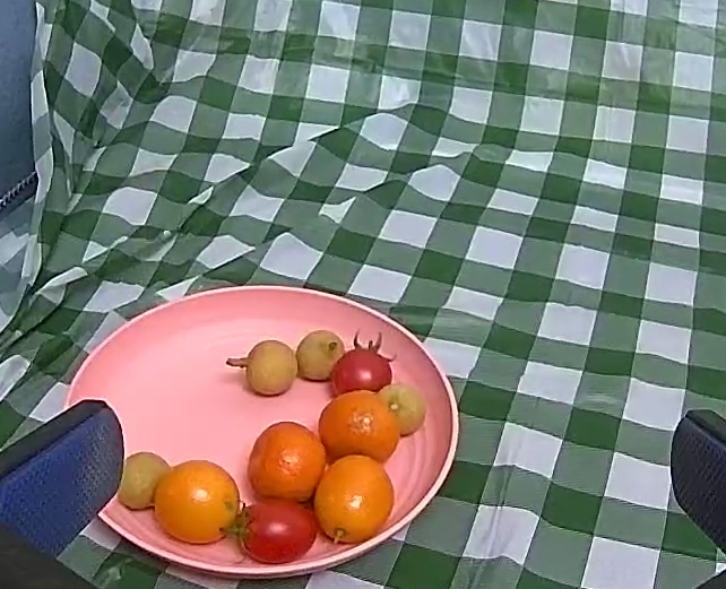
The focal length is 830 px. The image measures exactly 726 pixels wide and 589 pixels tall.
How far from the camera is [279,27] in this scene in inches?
27.87

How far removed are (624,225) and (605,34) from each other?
0.618 ft

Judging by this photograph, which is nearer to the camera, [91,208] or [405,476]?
[405,476]

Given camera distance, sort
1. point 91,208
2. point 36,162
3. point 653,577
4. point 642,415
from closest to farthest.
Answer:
point 653,577, point 642,415, point 36,162, point 91,208

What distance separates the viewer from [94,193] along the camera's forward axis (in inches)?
23.36

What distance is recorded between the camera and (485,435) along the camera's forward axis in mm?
439

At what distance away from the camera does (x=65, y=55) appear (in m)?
0.58

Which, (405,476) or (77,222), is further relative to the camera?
(77,222)

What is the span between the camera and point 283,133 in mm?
673

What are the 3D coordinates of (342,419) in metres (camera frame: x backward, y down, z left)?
(-0.403, 0.060, 0.010)

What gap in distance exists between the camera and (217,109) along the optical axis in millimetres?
681

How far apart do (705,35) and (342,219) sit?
346 mm

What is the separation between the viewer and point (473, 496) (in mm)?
405

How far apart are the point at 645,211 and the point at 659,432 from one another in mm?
215

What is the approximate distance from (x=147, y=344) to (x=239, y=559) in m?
0.15

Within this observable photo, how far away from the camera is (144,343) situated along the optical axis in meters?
0.47

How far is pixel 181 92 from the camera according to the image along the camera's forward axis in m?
0.68

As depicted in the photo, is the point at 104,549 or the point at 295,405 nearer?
the point at 104,549

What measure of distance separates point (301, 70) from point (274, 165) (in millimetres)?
121

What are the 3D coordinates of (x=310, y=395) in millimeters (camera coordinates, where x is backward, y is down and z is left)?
(-458, 55, 29)

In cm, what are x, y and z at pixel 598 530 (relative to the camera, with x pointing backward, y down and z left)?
(-38.7, 11.5, -11.2)

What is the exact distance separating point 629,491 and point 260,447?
18.4 centimetres

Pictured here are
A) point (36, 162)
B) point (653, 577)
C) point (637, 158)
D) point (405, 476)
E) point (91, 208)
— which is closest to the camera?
point (653, 577)
